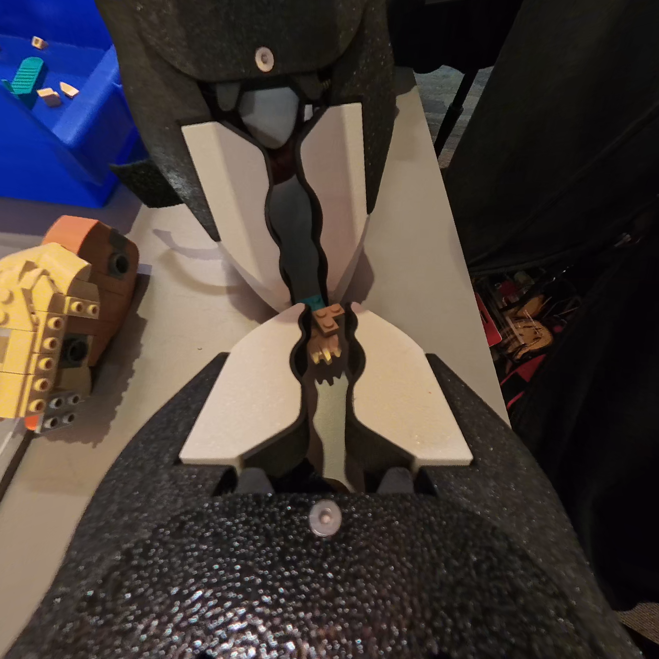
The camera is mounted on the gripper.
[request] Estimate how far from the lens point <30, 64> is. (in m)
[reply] 0.231 meters
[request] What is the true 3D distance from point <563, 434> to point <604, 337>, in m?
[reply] 0.078 meters
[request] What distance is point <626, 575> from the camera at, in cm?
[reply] 23.1 centimeters
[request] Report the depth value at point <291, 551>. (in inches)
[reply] 1.8 inches
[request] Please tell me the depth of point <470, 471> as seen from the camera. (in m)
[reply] 0.061 meters
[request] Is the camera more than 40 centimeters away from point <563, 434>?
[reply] no
